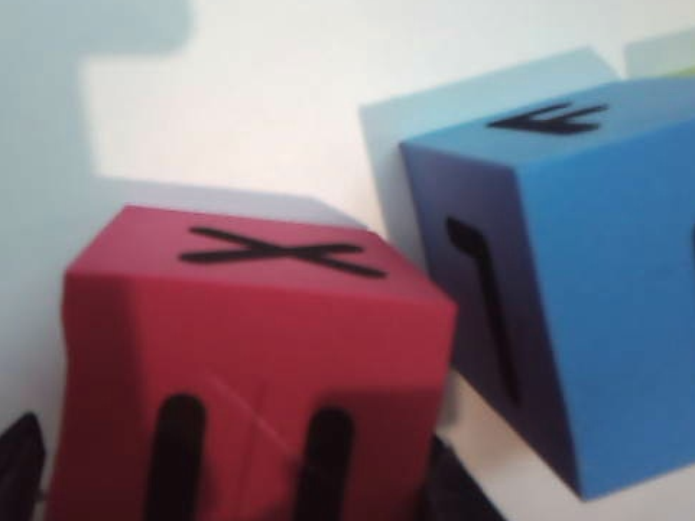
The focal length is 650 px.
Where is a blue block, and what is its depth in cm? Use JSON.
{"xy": [578, 214], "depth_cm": 8.8}
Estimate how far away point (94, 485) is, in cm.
8.1
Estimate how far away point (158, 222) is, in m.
0.11
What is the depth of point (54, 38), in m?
0.12
